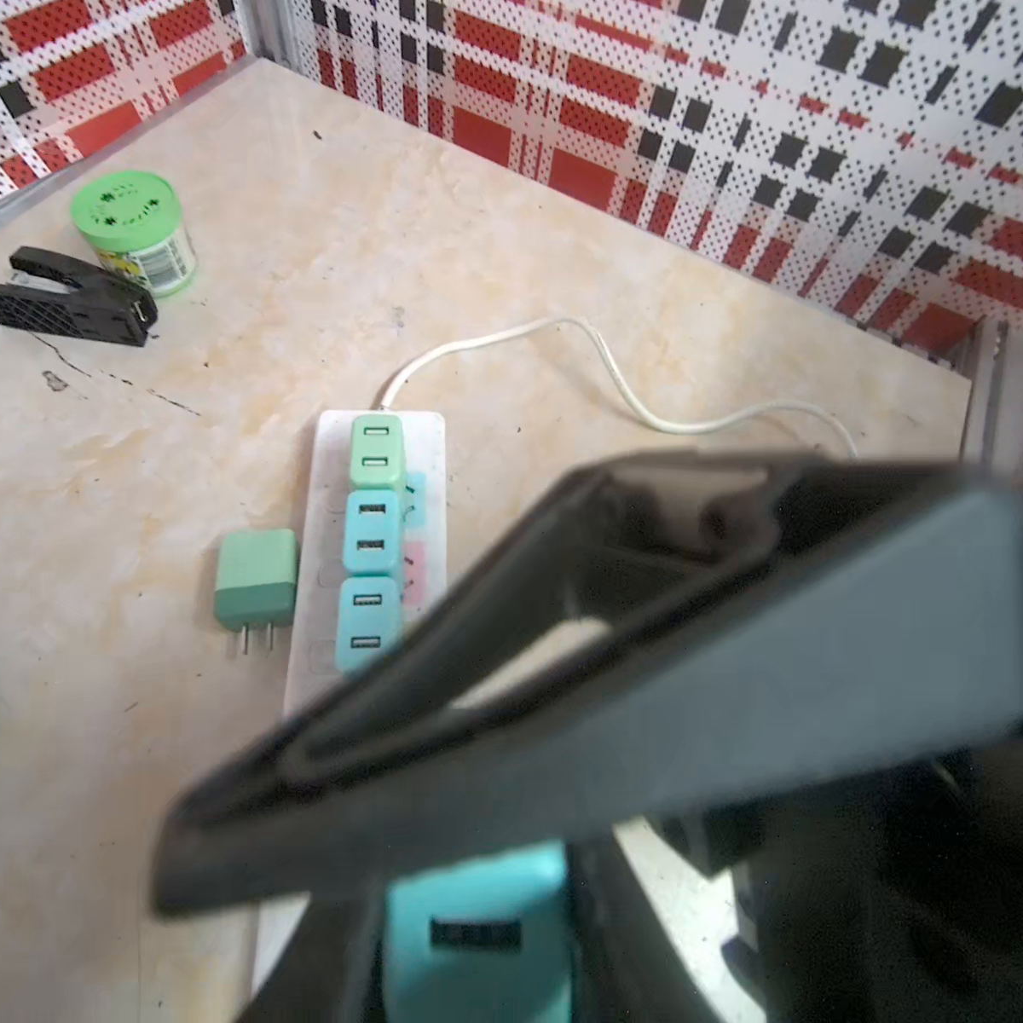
**Printed on a clear overhead transparency and flipped over, which side of the loose green charger would the black clip show up on, left or right?**
right

**To put the white power strip at the image centre by turning the camera, should the camera turn right or left?**
left

**Suppose a radar at the camera lens pinged once. Would the echo off the white power strip arrive after the echo off the plug?**
yes

**Which thirds line could the white power strip reach without crossing the centre of the frame: right or left?**
left

**If you were moving the black clip instead, would you move it right or left, as the camera sees it, to put it dead centre?**
right

**Would a depth camera at this viewpoint give the black clip a greater depth reading than the plug?**
yes

